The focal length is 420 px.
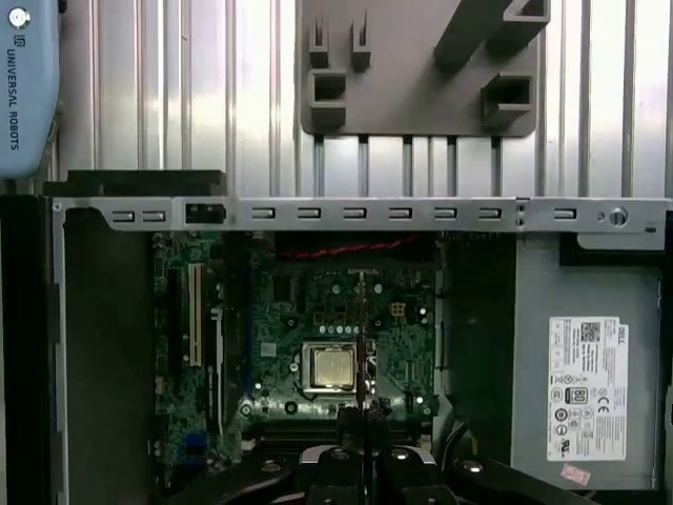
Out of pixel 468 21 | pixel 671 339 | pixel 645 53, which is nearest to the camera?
pixel 671 339

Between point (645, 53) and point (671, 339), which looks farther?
point (645, 53)

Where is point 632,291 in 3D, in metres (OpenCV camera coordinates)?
(0.157, 0.018, 0.218)

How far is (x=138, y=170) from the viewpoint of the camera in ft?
0.78

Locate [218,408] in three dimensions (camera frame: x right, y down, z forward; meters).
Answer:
(-0.082, 0.106, 0.293)

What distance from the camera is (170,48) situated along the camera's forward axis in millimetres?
367

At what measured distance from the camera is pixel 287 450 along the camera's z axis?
1.181ft

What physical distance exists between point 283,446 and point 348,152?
264 mm

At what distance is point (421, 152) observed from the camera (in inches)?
14.60

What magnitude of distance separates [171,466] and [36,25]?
37.8 centimetres

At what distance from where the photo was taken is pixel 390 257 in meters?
0.22

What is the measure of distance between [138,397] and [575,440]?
306mm

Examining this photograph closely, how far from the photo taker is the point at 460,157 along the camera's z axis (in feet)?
1.22

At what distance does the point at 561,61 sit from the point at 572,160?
8.9cm

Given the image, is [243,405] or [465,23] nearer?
[465,23]

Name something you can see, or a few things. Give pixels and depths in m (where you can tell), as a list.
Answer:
- silver socket [328,368]: 0.358 m
- ram [363,337]

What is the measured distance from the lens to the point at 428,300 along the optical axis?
362mm

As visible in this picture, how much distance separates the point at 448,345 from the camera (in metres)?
0.36
